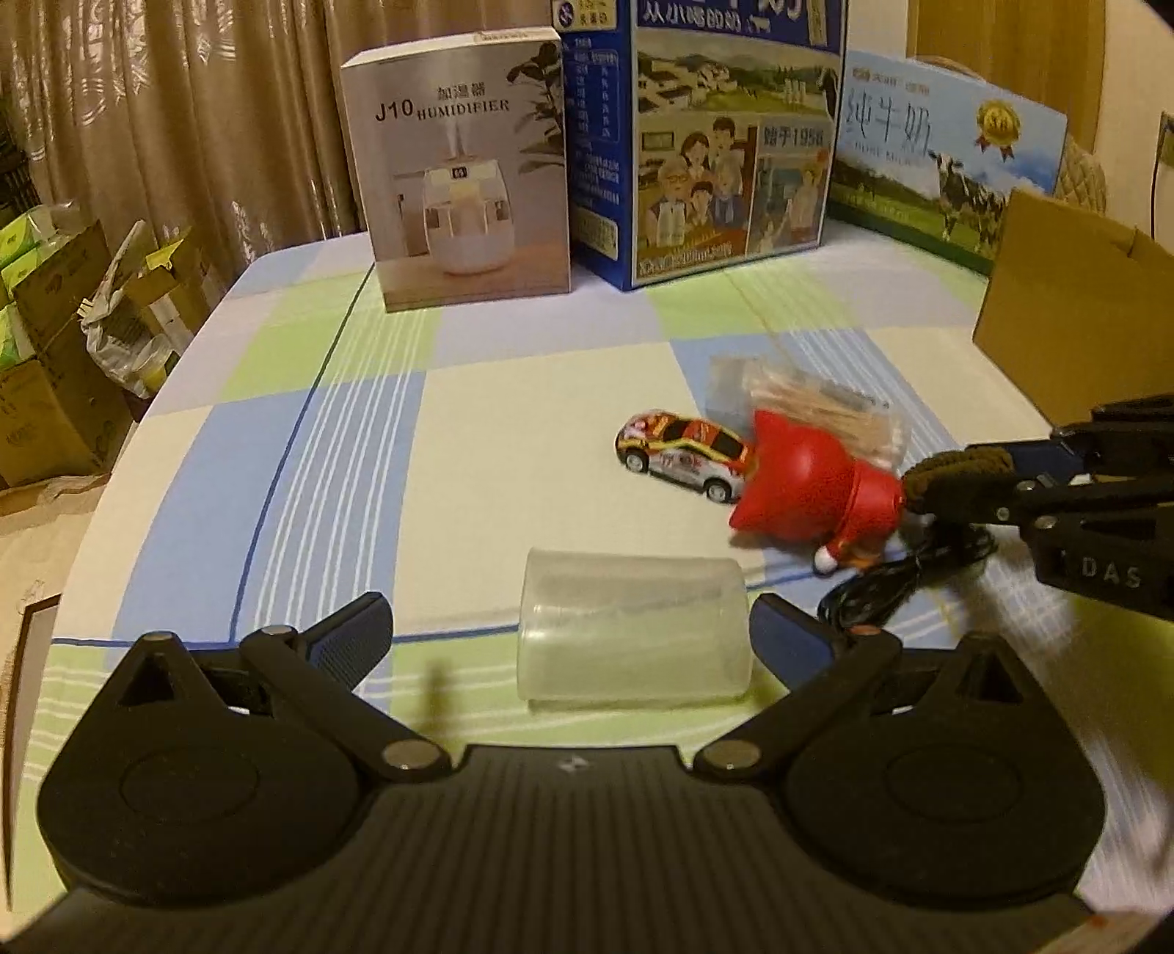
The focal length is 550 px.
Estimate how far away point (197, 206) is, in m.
1.08
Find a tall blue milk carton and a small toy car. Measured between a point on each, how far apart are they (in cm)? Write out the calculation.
Tall blue milk carton: pixel (703, 111), depth ≈ 30.3 cm
Small toy car: pixel (695, 452), depth ≈ 22.8 cm
Difference across the image ≈ 23.4 cm
Depth difference = 30.3 − 22.8 = 7.5 cm
Distance = √(difference across the image² + depth difference²) = √(23.4² + 7.5²) = 24.6 cm
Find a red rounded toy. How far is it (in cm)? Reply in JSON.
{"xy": [805, 492], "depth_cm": 19.1}
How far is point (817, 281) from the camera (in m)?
0.39
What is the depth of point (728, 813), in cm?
4.9
